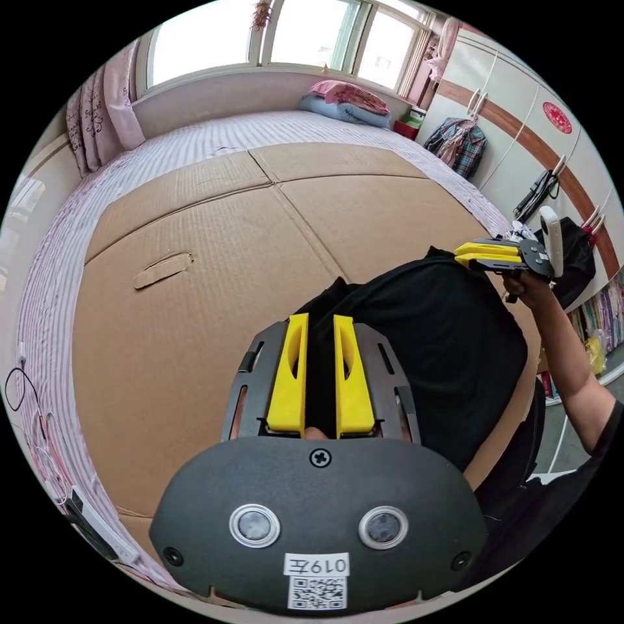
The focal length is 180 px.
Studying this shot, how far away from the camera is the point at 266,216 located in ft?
1.461

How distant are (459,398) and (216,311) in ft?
1.795

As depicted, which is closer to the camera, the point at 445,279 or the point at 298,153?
the point at 445,279

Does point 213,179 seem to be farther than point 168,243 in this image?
Yes

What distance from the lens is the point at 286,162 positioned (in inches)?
23.45

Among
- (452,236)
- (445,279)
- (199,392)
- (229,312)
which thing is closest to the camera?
(199,392)

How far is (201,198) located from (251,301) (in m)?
0.444

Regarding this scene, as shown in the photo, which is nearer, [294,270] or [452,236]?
[294,270]

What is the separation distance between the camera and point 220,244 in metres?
0.388

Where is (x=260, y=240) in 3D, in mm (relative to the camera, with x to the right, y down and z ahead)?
(-129, -187, 408)

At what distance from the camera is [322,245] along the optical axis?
0.427m

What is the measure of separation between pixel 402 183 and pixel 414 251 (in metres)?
0.507

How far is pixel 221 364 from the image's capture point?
0.950ft

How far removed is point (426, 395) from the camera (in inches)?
11.92

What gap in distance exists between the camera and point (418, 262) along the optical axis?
1.414 ft

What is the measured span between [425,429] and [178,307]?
55.1 centimetres

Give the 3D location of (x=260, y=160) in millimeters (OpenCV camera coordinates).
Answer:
(-226, -672, 587)

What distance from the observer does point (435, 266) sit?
0.436 metres

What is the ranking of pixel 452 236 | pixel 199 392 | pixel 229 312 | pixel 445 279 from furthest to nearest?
pixel 452 236
pixel 445 279
pixel 229 312
pixel 199 392

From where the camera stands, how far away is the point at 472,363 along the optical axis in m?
0.337

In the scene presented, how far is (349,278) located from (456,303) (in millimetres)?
304

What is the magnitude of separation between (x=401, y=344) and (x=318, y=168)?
738 mm

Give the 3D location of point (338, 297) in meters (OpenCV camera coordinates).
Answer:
(0.049, -0.040, 0.355)
